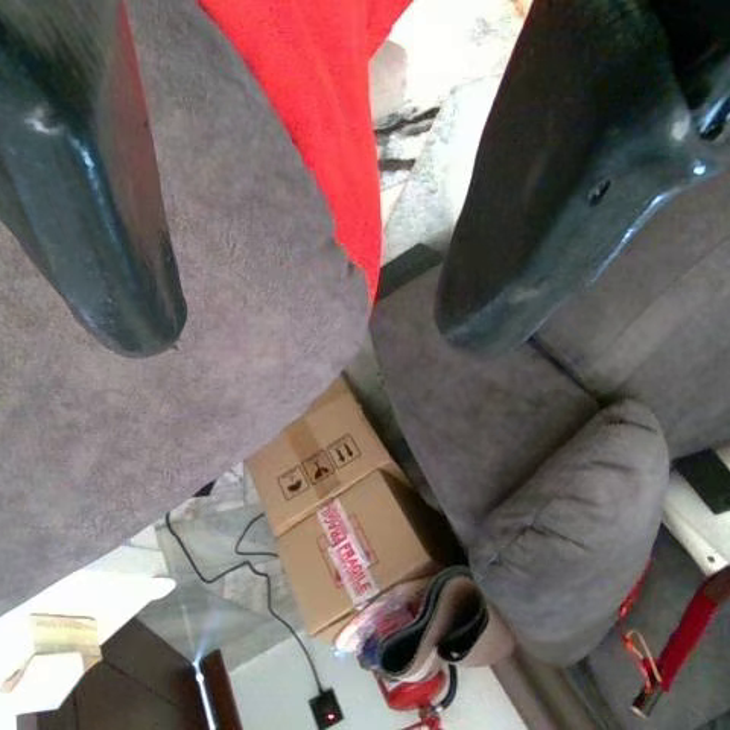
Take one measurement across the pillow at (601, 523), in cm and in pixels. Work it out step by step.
Actual size: about 27.5 cm
Edge pixels: (503, 615), (668, 462)
Size in pixels = sqrt((668 - 503)^2 + (615 - 462)^2) = 225 px
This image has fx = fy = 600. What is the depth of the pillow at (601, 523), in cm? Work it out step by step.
Distance = focal length * actual size / size in pixels = 600 * 27.5 / 225 = 73.3 cm
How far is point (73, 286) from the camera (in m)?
0.071
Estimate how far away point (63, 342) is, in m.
0.232
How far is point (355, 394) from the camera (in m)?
1.130
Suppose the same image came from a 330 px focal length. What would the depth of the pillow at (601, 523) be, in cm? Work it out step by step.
Distance = focal length * actual size / size in pixels = 330 * 27.5 / 225 = 40.3 cm
